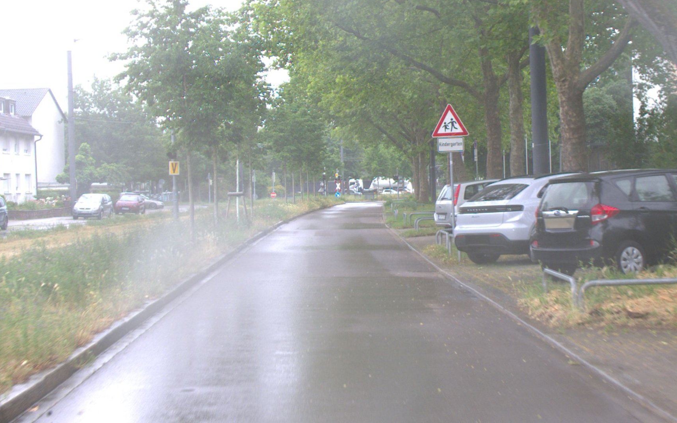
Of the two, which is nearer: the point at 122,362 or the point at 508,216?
the point at 122,362

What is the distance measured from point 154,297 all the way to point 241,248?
13.6 m

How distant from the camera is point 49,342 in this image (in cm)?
1091

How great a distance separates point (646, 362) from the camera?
36.9 feet

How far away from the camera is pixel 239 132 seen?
37.8 meters

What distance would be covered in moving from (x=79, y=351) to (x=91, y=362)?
1.01 feet

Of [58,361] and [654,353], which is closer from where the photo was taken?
[58,361]

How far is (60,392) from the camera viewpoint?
10.2m

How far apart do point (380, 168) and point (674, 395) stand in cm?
2138

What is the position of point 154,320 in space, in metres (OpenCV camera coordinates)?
(-2.08, 1.23, 15.36)

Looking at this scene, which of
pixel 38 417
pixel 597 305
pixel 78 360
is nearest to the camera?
pixel 38 417

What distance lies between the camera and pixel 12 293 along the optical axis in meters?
15.9

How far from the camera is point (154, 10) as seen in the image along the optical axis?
31.7 meters

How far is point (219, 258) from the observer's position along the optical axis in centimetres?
2659

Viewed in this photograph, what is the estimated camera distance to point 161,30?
31579 millimetres

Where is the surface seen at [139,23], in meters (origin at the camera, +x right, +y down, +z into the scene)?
(-4.65, -4.37, 31.53)

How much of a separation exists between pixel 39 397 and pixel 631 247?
11159 millimetres

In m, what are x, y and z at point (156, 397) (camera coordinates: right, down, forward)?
(-1.35, 1.37, 10.05)

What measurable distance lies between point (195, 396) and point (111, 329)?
135 inches

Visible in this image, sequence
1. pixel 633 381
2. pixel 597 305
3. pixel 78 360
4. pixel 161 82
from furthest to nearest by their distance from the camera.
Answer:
pixel 161 82 → pixel 597 305 → pixel 78 360 → pixel 633 381

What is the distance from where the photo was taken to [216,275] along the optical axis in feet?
76.7

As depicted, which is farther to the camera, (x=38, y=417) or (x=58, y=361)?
(x=58, y=361)

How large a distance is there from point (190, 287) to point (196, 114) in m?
11.9
